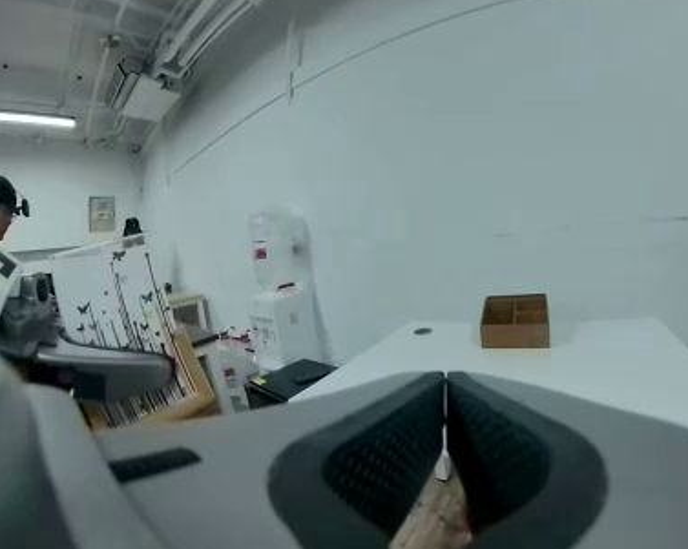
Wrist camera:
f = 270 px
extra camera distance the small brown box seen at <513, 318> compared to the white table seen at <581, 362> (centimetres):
19
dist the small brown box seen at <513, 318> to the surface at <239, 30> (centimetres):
335
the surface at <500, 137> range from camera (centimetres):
91
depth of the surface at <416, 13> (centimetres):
105
